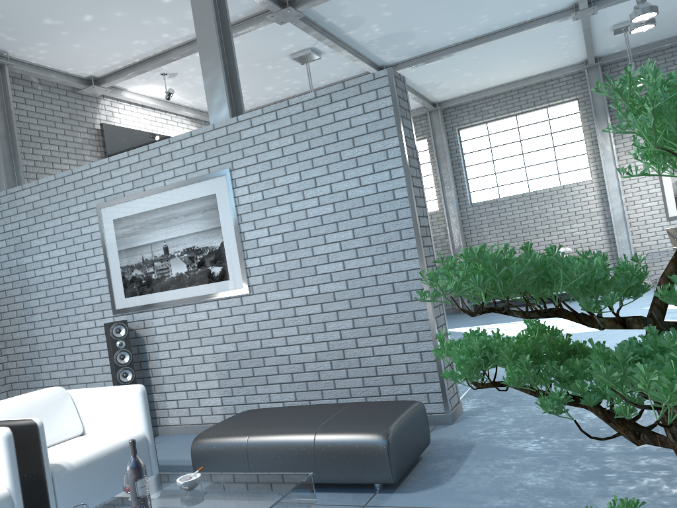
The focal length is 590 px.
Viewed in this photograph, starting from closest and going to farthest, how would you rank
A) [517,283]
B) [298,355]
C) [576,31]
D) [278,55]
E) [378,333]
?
1. [517,283]
2. [378,333]
3. [298,355]
4. [278,55]
5. [576,31]

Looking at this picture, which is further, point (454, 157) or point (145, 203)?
point (454, 157)

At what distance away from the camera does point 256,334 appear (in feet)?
15.3

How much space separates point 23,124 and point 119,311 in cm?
285

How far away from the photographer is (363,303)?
13.9 ft

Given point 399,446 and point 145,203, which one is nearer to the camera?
point 399,446

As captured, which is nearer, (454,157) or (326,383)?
(326,383)

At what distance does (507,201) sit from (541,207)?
2.03ft

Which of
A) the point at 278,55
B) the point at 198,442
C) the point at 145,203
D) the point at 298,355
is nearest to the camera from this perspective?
the point at 198,442

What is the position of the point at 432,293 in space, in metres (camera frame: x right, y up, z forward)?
(0.11, -0.05, 0.71)

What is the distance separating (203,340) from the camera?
4886mm

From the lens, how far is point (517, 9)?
728 cm

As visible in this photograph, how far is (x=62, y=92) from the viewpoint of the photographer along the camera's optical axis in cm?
713

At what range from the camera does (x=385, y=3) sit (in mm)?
6504

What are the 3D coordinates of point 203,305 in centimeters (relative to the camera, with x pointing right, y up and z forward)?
(-112, -43, 487)

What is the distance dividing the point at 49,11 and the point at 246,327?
3.56m

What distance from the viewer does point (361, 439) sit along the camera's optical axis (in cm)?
300

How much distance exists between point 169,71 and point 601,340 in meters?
5.98

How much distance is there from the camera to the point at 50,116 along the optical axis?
6.91 metres

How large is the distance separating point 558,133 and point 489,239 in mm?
2271

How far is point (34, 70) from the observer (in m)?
6.56

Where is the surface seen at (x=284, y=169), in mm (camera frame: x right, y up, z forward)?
(-412, 644, 4482)

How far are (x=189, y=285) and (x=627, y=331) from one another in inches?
184
